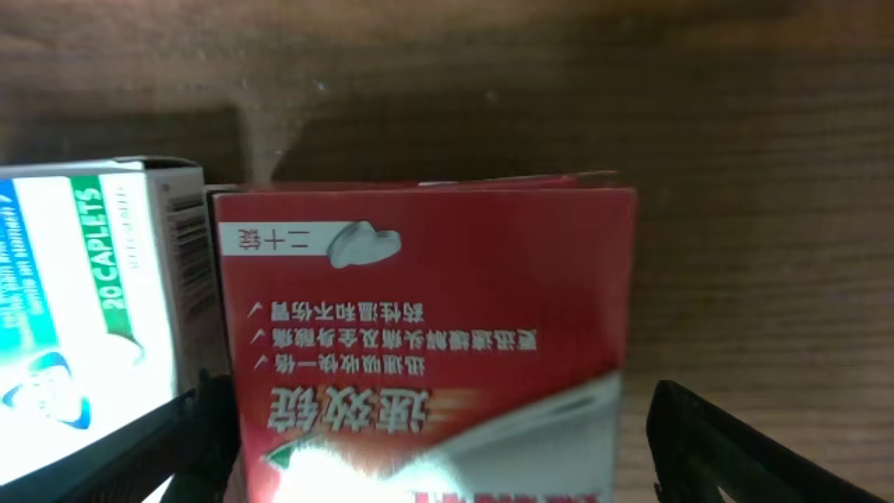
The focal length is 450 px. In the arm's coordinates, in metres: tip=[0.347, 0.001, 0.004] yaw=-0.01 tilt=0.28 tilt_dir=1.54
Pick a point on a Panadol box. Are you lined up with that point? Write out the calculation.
Panadol box: pixel (109, 316)
Going straight down, the gripper lands at: (441, 416)
Gap right in the image ~ -0.062 m
Gap up in the image ~ 0.023 m
Image right, in the arm's axes = (cos(yaw), sin(yaw)) = (cos(-0.01), sin(-0.01)) = (1.000, -0.010)
Image up, in the arm's axes = (-sin(yaw), cos(yaw)) = (0.010, 1.000)
Move = gap right * image right + gap up * image up = -0.062 * (1.000, -0.010) + 0.023 * (0.010, 1.000) = (-0.062, 0.024) m
New position = tip + move = (0.347, 0.001) + (-0.062, 0.024) = (0.285, 0.025) m
Length of the move = sqrt((-0.062)**2 + 0.024**2) = 0.066 m
Lined up (within 0.02 m)? 0.066 >= 0.02, so no
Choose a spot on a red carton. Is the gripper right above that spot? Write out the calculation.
Red carton: pixel (426, 299)
Going straight down, the gripper lands at: (441, 416)
Gap right in the image ~ -0.003 m
Gap up in the image ~ 0.029 m
Image right, in the arm's axes = (cos(yaw), sin(yaw)) = (cos(-0.01), sin(-0.01)) = (1.000, -0.010)
Image up, in the arm's axes = (-sin(yaw), cos(yaw)) = (0.010, 1.000)
Move = gap right * image right + gap up * image up = -0.003 * (1.000, -0.010) + 0.029 * (0.010, 1.000) = (-0.003, 0.029) m
New position = tip + move = (0.347, 0.001) + (-0.003, 0.029) = (0.344, 0.030) m
Length of the move = sqrt((-0.003)**2 + 0.029**2) = 0.029 m
Lined up (within 0.02 m)? 0.029 >= 0.02, so no
